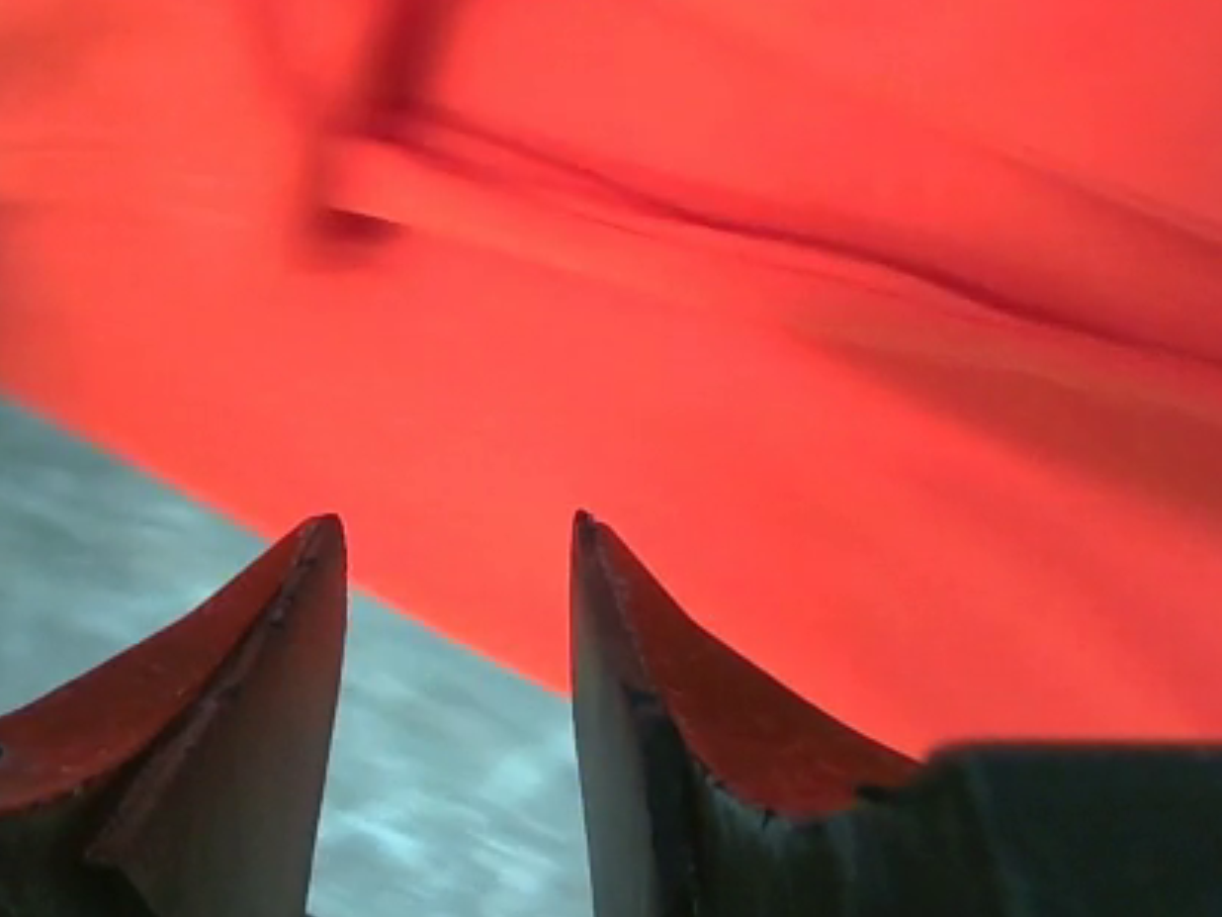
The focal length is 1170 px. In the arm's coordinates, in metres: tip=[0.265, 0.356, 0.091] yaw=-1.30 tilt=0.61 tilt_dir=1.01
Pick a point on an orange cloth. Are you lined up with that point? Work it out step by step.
Orange cloth: pixel (831, 140)
Where the gripper would land if lowered vertically: (650, 342)
Offset right in the image ≈ 0.028 m
Offset up in the image ≈ 0.039 m
Image right, in the arm's axes = (cos(yaw), sin(yaw)) = (cos(-1.30), sin(-1.30)) = (0.267, -0.964)
Image up, in the arm's axes = (-sin(yaw), cos(yaw)) = (0.964, 0.267)
Move = offset right × image right + offset up × image up = 0.028 × (0.267, -0.964) + 0.039 × (0.964, 0.267) = (0.045, -0.017) m
Goal = tip + move = (0.265, 0.356) + (0.045, -0.017) = (0.310, 0.339) m
Length of the move = √(0.045² + (-0.017)²) = 0.048 m
Lined up (within 0.02 m)? 0.048 ≥ 0.02, so no
